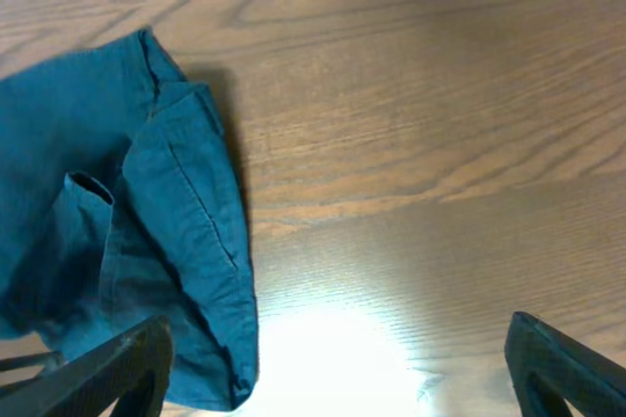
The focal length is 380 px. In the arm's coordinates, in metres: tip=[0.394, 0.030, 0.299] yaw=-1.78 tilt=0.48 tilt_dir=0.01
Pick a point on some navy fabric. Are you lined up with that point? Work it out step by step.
Navy fabric: at (109, 247)
Going straight down, the gripper lands at: (370, 251)
Error right in the picture ≈ -0.247 m
Error up in the picture ≈ 0.006 m
Picture right, in the arm's axes = (cos(yaw), sin(yaw)) = (cos(-1.78), sin(-1.78)) = (-0.208, -0.978)
Picture up, in the arm's axes = (-sin(yaw), cos(yaw)) = (0.978, -0.208)
Move = error right × picture right + error up × picture up = -0.247 × (-0.208, -0.978) + 0.006 × (0.978, -0.208) = (0.057, 0.240) m
Goal = tip + move = (0.394, 0.030) + (0.057, 0.240) = (0.451, 0.270) m
Distance to move = √(0.057² + 0.240²) = 0.247 m
Lined up (within 0.02 m)? 0.247 ≥ 0.02, so no
